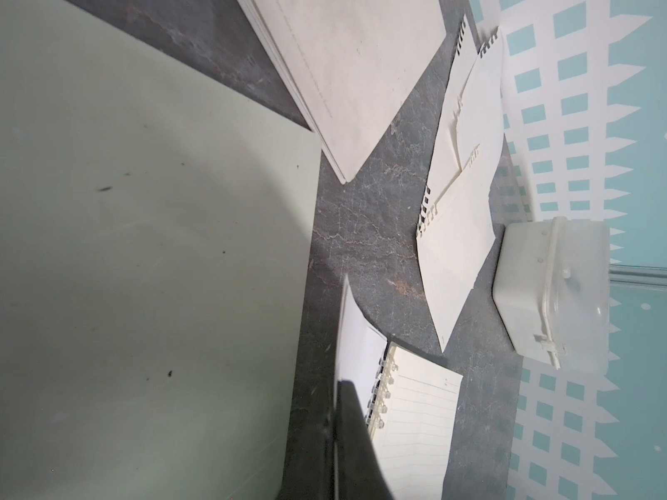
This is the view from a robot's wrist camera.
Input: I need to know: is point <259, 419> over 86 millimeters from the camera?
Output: yes
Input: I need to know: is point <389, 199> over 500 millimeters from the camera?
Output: no
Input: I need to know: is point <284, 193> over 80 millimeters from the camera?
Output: yes
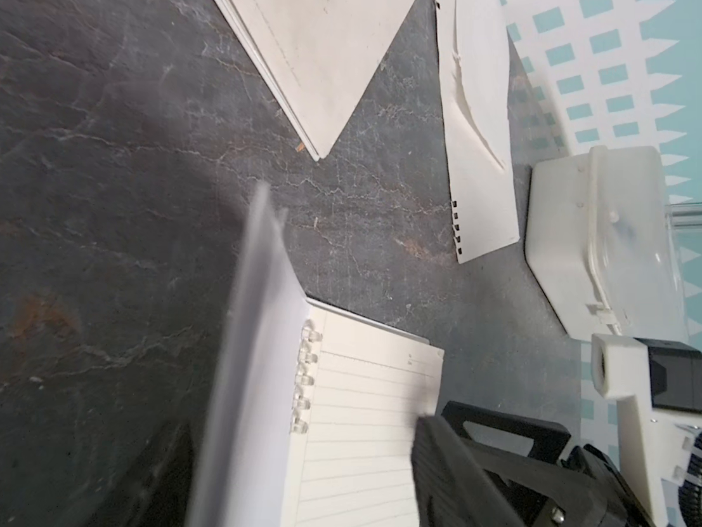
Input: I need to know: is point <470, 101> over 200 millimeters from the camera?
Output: yes
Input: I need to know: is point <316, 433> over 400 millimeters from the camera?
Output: no
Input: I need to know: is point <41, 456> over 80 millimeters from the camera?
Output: yes
